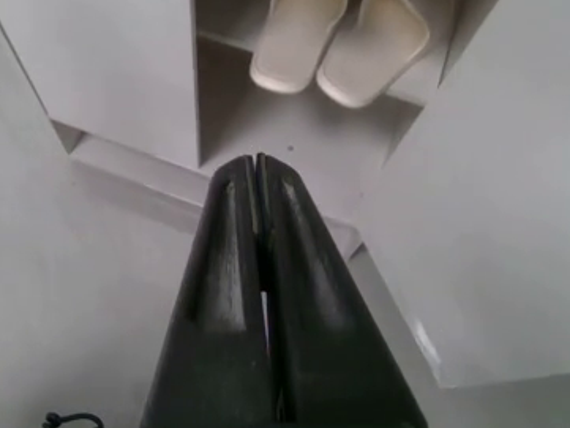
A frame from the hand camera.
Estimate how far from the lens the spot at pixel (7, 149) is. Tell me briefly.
The depth of the spot at pixel (7, 149) is 91 cm.
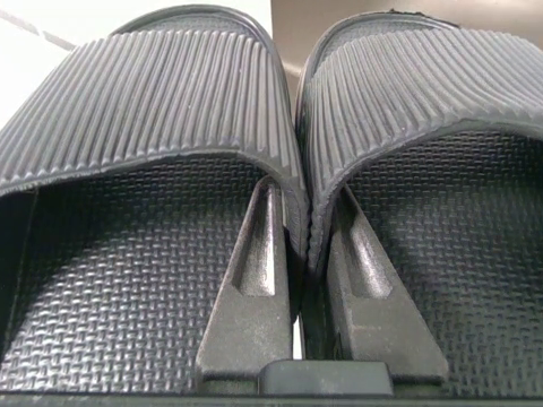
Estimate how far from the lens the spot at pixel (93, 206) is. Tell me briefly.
The depth of the spot at pixel (93, 206) is 17 cm.
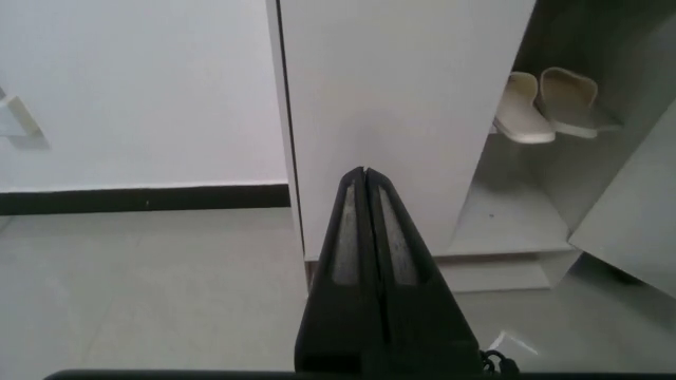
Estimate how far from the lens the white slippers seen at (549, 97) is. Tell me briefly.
The depth of the white slippers seen at (549, 97) is 52 cm.
